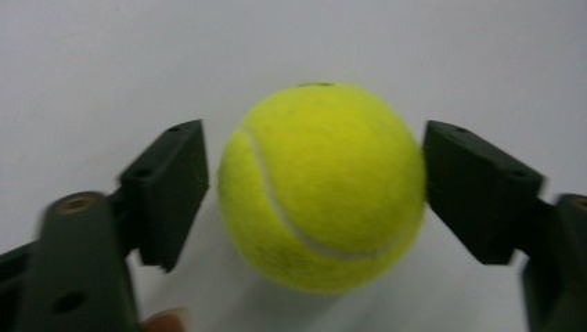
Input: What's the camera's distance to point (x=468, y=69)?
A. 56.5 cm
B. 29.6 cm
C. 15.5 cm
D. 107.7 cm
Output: C. 15.5 cm
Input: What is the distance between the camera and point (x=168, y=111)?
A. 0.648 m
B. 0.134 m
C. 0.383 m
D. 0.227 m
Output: B. 0.134 m
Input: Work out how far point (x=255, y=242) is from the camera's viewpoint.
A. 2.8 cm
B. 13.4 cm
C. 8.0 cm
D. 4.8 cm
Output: C. 8.0 cm
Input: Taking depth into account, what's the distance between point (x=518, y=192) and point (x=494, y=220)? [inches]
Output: 0.3 in.
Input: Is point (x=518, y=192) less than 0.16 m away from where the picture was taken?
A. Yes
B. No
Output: A. Yes
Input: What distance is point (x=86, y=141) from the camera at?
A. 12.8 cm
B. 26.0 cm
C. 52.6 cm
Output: A. 12.8 cm
